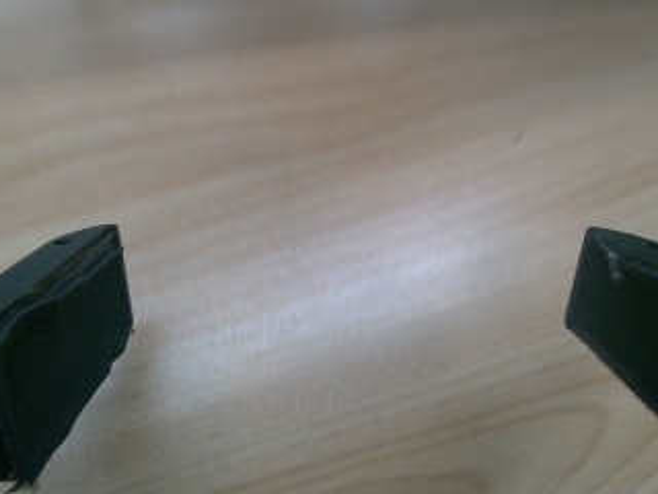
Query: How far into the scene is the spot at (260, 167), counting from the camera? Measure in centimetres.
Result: 14.1
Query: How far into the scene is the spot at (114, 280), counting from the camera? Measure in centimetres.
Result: 8.1
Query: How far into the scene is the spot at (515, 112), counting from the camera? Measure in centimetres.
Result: 17.6
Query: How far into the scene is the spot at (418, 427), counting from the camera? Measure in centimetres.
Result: 11.1
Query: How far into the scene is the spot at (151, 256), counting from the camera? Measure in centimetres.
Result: 12.0
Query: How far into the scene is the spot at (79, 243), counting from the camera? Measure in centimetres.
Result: 7.6
